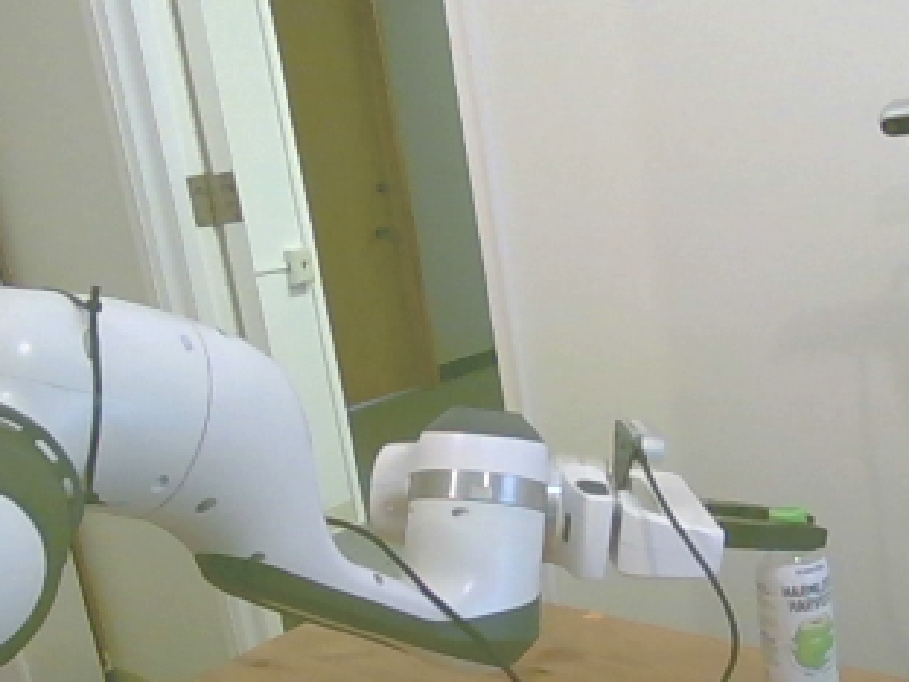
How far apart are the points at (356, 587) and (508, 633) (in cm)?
11.3
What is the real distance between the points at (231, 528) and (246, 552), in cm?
1.7
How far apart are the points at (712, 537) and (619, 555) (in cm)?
6.8
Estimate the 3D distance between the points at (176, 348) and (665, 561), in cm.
36.8
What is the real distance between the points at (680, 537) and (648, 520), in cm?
2.6
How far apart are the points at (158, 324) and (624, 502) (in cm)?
34.8
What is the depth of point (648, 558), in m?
0.812
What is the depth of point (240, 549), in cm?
63.4
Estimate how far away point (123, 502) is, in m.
0.608
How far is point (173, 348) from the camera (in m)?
0.601
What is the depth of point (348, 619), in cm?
69.1
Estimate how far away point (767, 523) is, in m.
0.887
